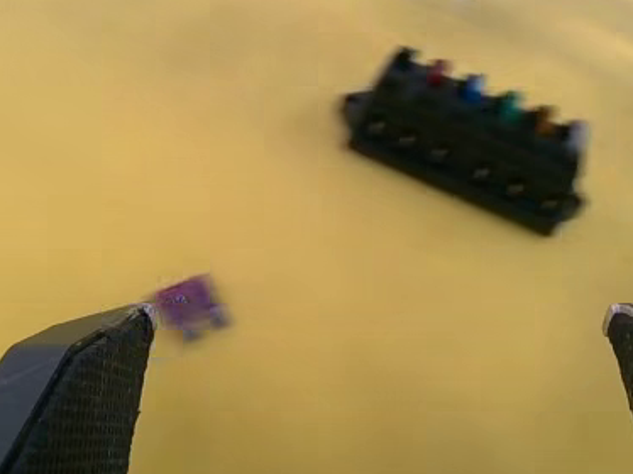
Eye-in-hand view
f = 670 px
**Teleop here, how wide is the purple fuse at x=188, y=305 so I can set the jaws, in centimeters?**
1.7 cm wide.

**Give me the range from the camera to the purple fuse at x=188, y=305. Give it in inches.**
The purple fuse at x=188, y=305 sits about 8.4 in away.

